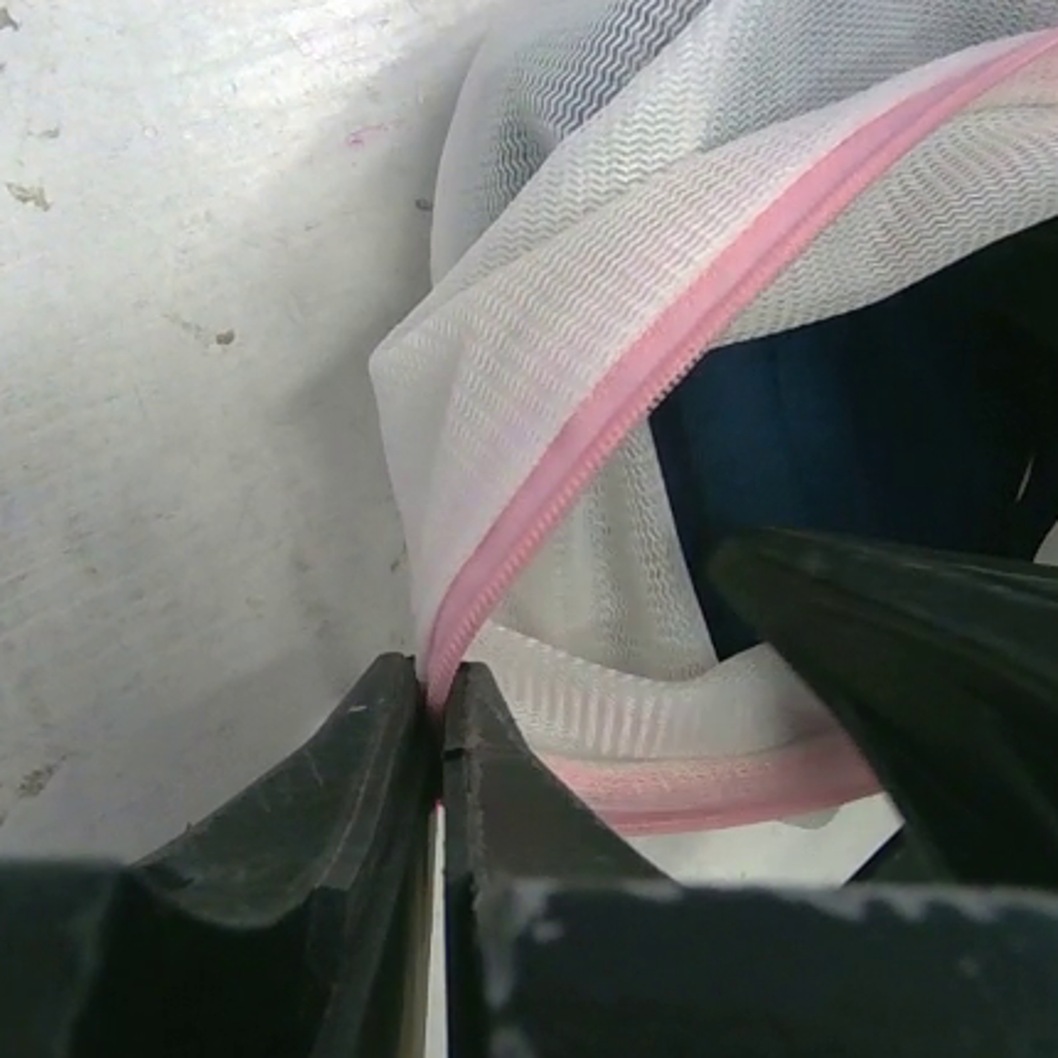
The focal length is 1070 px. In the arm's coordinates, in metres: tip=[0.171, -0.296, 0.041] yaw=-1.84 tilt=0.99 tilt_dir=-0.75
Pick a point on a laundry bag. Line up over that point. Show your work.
Laundry bag: pixel (788, 153)
Spot straight below the gripper: (335, 653)
Error right in the image ≈ 0.016 m
Error up in the image ≈ 0.063 m
Image right, in the arm's axes = (cos(yaw), sin(yaw)) = (cos(-1.84), sin(-1.84)) = (-0.266, -0.964)
Image up, in the arm's axes = (-sin(yaw), cos(yaw)) = (0.964, -0.266)
Move = error right · image right + error up · image up = 0.016 · (-0.266, -0.964) + 0.063 · (0.964, -0.266) = (0.056, -0.032) m
New position = tip + move = (0.171, -0.296) + (0.056, -0.032) = (0.227, -0.328) m
Distance to move = √(0.056² + (-0.032)²) = 0.064 m
Already lined up (within 0.02 m)? 0.064 ≥ 0.02, so no
